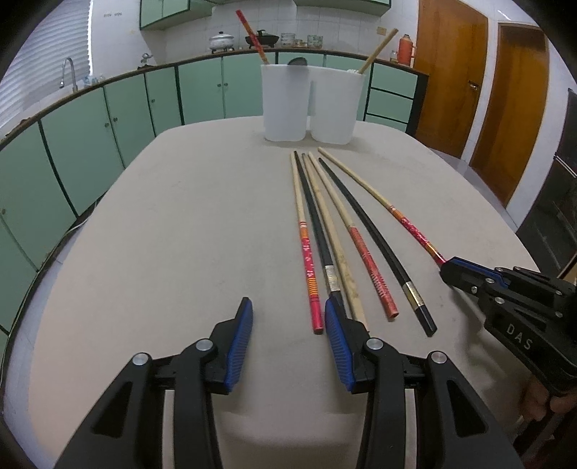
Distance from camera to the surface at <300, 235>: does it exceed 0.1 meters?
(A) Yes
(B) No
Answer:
A
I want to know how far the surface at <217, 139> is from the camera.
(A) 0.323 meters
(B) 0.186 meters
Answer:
A
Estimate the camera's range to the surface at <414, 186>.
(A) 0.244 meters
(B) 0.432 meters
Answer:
A
